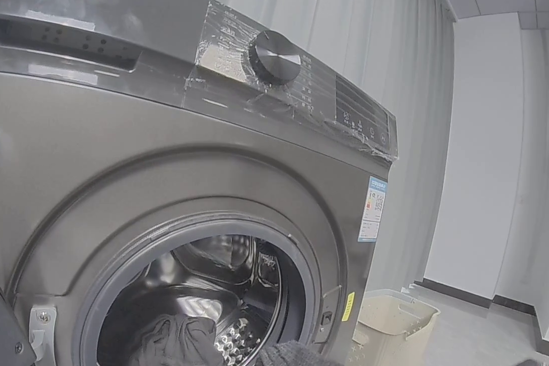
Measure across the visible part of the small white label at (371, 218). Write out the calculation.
Physical size ≈ 11.4 cm
Endpoints: (367, 241), (379, 179)
Apparent size = √((379 − 367)² + (241 − 179)²) = 63 px
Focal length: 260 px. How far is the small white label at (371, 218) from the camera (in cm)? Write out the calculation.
Distance = focal length × physical size ÷ apparent size = 260 × 11.4 ÷ 63 = 47.0 cm
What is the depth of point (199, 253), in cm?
57.6
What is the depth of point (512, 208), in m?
1.893
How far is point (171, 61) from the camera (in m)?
0.190
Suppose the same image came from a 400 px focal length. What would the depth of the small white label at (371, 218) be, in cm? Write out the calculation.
Distance = focal length × physical size ÷ apparent size = 400 × 11.4 ÷ 63 = 72.4 cm
